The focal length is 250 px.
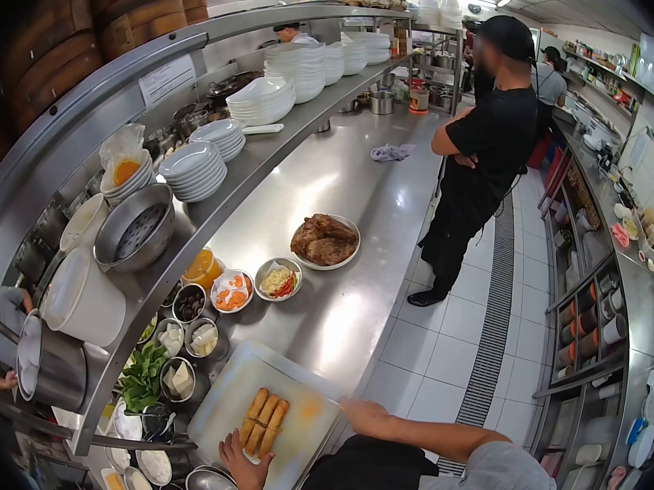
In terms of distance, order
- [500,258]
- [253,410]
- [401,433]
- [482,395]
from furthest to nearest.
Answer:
[500,258]
[482,395]
[253,410]
[401,433]

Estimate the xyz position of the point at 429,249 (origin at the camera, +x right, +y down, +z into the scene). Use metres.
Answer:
(0.524, 0.021, 1.207)

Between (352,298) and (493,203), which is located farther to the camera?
(493,203)

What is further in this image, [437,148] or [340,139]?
[340,139]

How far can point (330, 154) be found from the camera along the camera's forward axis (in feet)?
5.079

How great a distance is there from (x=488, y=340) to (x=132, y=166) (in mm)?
1965

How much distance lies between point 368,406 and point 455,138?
0.809 metres

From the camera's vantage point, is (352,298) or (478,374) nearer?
(352,298)

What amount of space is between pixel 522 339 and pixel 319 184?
5.921 feet

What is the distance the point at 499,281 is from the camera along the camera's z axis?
162.9 cm

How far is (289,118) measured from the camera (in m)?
0.598

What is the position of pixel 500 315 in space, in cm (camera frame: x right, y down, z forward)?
(126.8, 51.5, 146.8)

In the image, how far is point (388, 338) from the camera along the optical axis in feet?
4.896

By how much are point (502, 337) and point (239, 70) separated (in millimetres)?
4221

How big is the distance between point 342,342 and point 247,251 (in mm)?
1271

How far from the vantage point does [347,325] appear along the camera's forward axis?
0.695m

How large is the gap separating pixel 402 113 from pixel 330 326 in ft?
5.783

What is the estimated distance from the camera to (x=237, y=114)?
1.763 feet

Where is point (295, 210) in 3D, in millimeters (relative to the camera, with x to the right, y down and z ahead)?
(-205, -221, 1605)

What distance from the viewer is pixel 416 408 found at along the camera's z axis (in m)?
1.190

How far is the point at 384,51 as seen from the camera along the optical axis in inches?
35.46

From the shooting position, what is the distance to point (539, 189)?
2.183m

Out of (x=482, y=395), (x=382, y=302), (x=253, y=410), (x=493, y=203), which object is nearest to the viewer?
(x=253, y=410)
